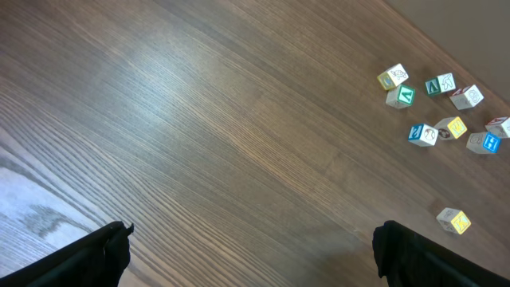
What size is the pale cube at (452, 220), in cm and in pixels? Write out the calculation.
True span ≈ 4.2 cm
Edge pixels: (445, 229), (462, 211)
Span in the image = √((462 - 445)² + (229 - 211)²) = 25 px
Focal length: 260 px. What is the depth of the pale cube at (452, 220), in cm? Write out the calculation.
Depth = focal length × true span / span in the image = 260 × 4.2 / 25 = 43.7 cm
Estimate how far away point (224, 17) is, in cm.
43.7
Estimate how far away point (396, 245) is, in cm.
8.4
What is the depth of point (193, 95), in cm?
41.8
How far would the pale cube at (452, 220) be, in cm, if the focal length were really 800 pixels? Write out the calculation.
Depth = focal length × true span / span in the image = 800 × 4.2 / 25 = 134.4 cm
